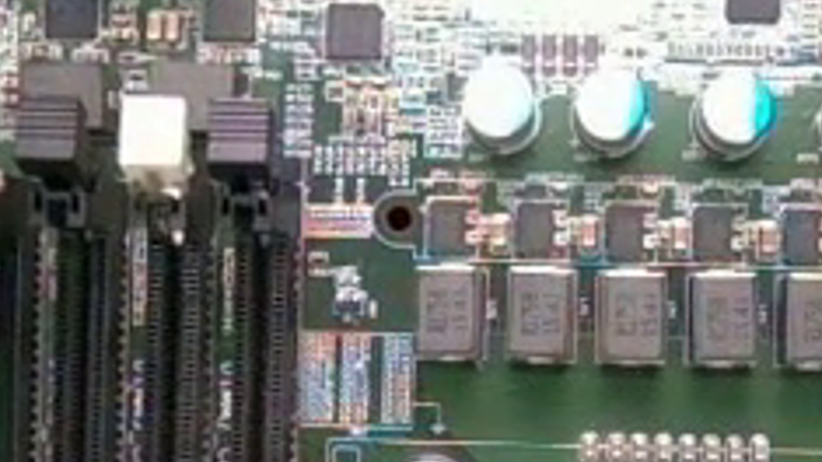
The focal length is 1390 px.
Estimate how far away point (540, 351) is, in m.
0.153
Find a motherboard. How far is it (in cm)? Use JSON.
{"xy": [533, 180], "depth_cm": 16.0}
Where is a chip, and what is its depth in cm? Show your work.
Location: (540, 295)
Endpoints: (542, 267), (542, 362)
Size in pixels = 362 − 267 = 95 px
Real size ≈ 1.0 cm
Depth = focal length × real size / size in pixels = 1390 × 1.0 / 95 = 14.6 cm
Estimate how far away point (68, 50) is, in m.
0.161
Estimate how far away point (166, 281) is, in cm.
15.7
